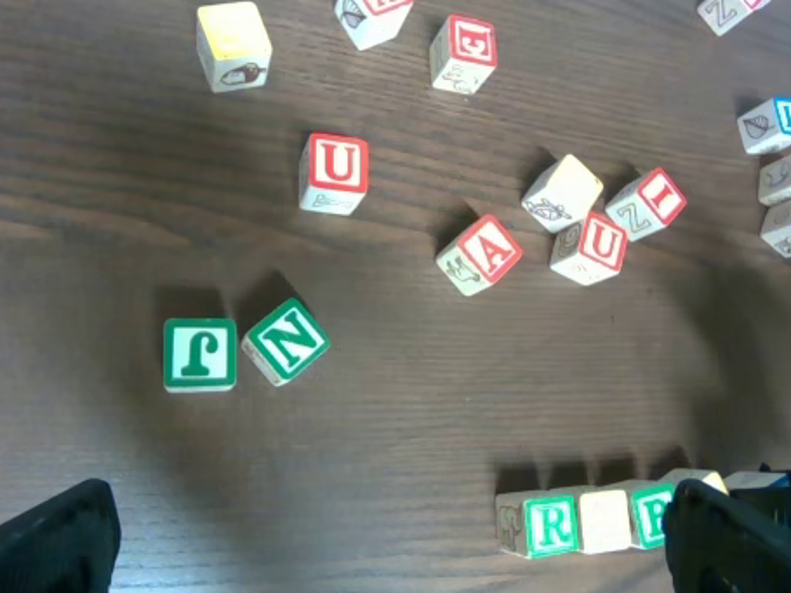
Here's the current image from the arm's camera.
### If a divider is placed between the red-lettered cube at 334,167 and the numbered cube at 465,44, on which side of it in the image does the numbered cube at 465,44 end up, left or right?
right

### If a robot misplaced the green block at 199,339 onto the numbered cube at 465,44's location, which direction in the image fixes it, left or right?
left

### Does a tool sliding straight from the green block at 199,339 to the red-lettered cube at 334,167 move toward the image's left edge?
no

